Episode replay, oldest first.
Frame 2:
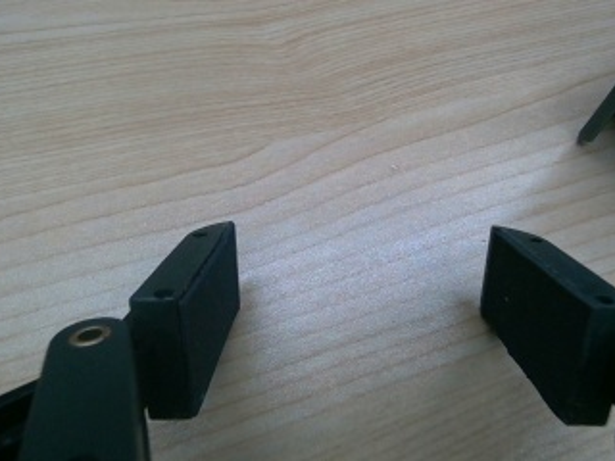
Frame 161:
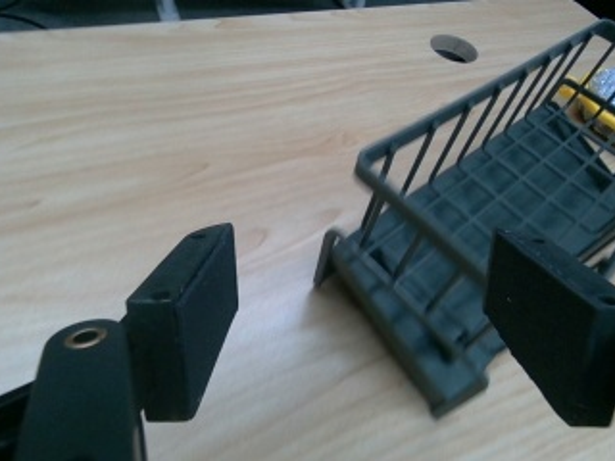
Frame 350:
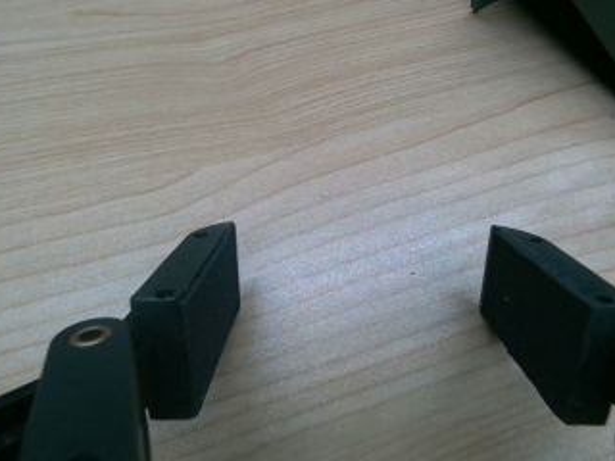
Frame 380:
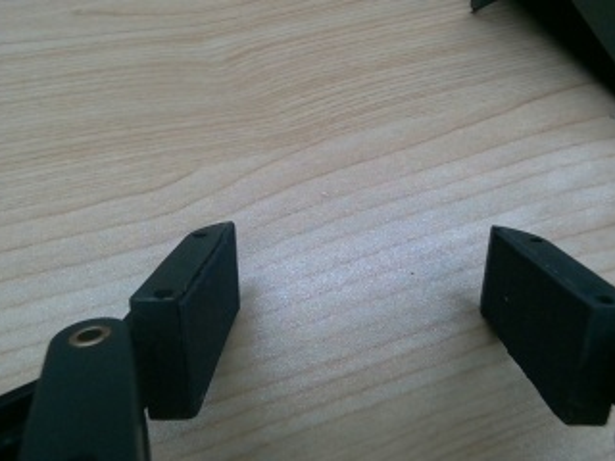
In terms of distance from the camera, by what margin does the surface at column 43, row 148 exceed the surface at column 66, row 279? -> about 2.2 cm
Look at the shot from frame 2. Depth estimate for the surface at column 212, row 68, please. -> about 15.6 cm
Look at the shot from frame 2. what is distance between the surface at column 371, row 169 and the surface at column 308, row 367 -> about 6.4 cm
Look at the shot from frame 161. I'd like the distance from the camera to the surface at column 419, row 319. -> about 20.0 cm
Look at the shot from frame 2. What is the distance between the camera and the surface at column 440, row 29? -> about 16.6 cm
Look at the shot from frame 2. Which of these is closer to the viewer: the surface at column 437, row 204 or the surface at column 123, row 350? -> the surface at column 123, row 350
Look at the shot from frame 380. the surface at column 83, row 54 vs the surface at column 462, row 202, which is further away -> the surface at column 83, row 54
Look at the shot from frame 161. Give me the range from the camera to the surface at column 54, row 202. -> about 24.8 cm
